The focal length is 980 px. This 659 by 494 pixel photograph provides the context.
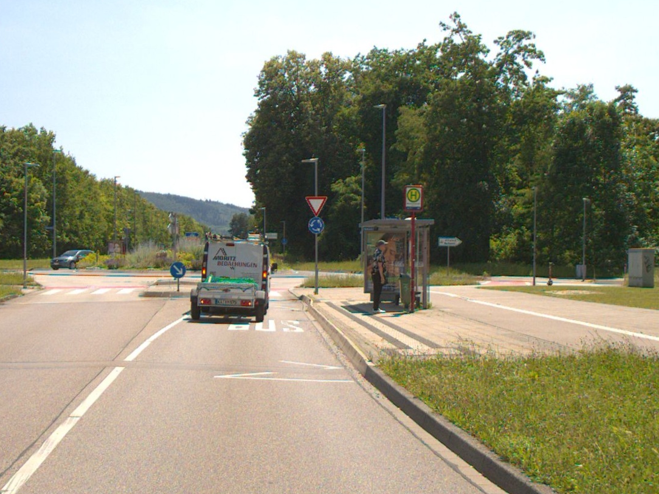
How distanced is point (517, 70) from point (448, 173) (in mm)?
10021

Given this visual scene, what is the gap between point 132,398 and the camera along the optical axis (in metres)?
10.5

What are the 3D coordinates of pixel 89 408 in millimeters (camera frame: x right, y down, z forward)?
(-2410, 1542, 9693)

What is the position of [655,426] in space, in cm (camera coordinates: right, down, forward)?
(260, 137, 808)

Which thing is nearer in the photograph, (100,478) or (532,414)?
(100,478)

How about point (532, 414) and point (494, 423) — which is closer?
point (494, 423)

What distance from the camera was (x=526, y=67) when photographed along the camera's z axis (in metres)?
80.7

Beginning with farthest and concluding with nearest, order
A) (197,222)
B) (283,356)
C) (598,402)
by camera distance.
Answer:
(197,222)
(283,356)
(598,402)

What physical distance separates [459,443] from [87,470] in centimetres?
304

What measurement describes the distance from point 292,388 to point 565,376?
3.19m

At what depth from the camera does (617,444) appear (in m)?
7.59

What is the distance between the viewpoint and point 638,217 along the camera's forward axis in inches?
3163

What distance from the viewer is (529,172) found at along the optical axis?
81029 millimetres

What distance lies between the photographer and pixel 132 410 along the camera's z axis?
9703mm

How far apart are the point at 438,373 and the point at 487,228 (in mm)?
69139

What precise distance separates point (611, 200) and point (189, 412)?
6977cm

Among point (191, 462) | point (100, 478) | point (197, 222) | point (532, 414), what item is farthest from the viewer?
point (197, 222)

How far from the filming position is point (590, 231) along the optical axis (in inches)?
2941

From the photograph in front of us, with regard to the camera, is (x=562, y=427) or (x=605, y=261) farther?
(x=605, y=261)

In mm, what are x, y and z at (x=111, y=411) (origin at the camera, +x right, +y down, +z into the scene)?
(-2142, 1540, 9517)

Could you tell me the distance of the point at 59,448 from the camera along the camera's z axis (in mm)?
7615

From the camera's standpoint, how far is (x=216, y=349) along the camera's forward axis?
16.7 meters

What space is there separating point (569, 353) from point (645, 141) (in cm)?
7007
